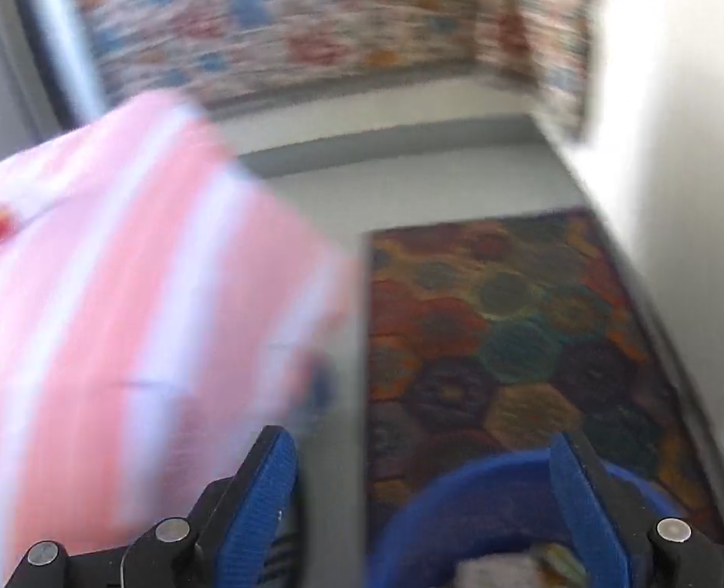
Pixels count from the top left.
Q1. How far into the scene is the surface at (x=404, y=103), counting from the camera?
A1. Its depth is about 103.1 cm.

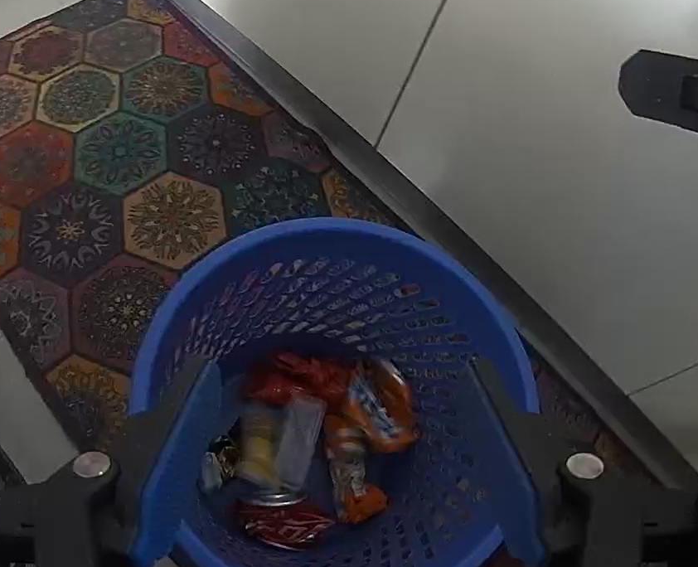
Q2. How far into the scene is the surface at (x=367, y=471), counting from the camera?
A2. Its depth is about 46.8 cm.

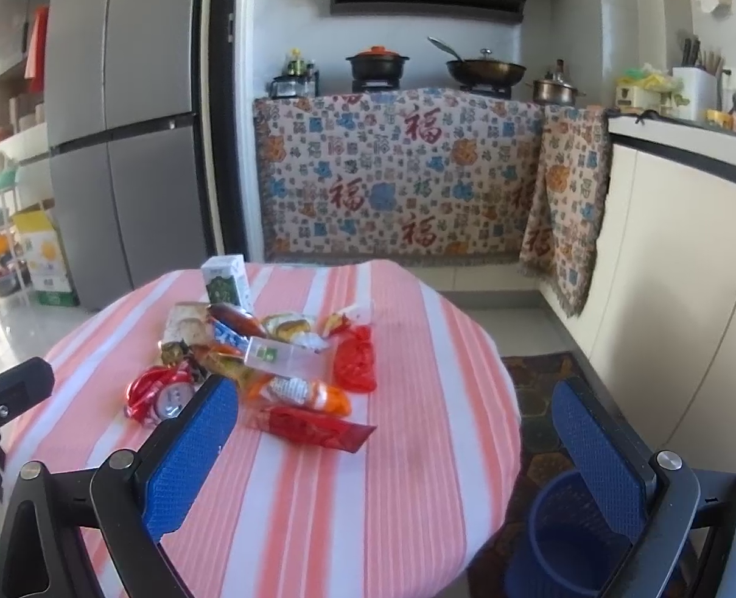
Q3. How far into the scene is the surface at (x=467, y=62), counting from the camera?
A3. Its depth is about 112.0 cm.

